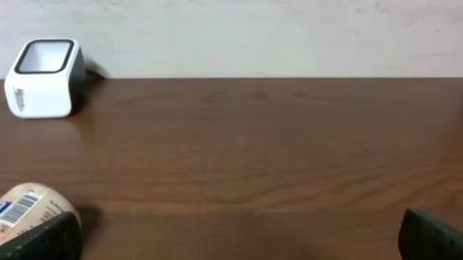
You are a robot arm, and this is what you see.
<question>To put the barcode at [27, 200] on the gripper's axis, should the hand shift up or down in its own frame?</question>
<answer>down</answer>
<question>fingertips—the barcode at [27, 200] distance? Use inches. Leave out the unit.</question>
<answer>8.3</answer>
